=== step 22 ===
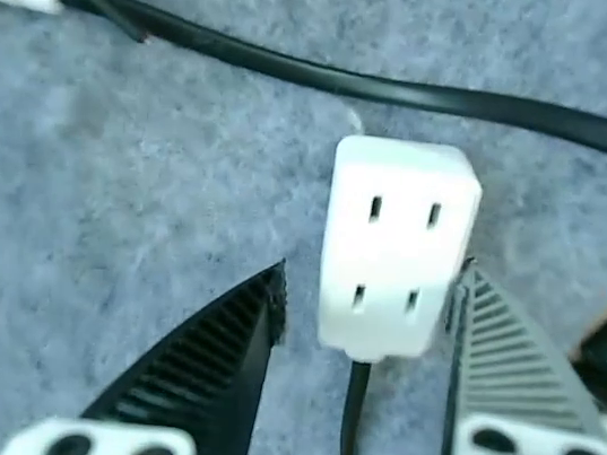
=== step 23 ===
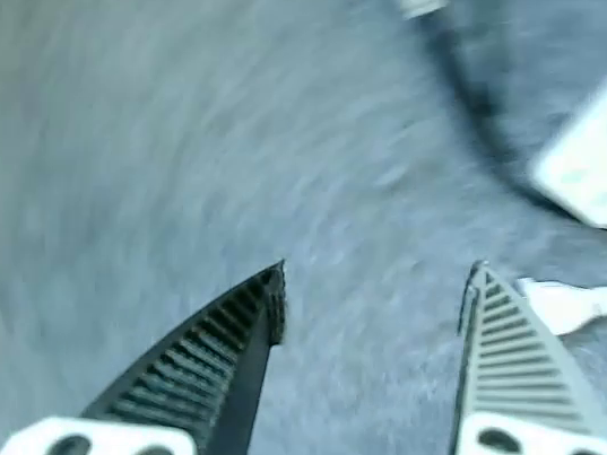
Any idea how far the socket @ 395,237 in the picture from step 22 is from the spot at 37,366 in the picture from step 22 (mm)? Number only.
118
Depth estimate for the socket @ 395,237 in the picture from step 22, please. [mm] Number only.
109
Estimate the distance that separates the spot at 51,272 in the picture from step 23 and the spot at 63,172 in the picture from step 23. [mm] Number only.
54
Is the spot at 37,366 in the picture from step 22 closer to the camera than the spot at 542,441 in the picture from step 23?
no
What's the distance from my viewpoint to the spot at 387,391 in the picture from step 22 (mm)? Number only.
151
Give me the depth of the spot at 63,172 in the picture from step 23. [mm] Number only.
251
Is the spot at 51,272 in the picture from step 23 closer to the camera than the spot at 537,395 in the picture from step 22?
no
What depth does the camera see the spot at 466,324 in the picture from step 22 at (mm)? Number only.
103
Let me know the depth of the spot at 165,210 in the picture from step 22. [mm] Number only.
130
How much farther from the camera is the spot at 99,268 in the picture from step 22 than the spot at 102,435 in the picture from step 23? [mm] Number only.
64
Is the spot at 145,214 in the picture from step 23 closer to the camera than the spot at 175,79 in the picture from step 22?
no
